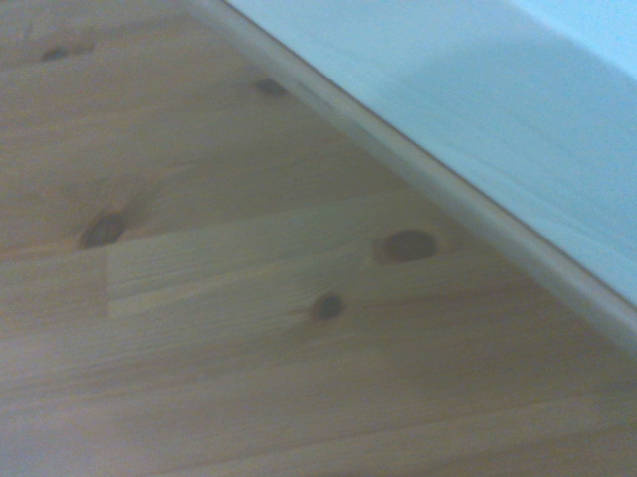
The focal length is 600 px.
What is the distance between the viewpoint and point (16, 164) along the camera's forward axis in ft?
1.327

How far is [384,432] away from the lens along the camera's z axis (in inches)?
13.02

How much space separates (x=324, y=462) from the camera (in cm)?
32.9
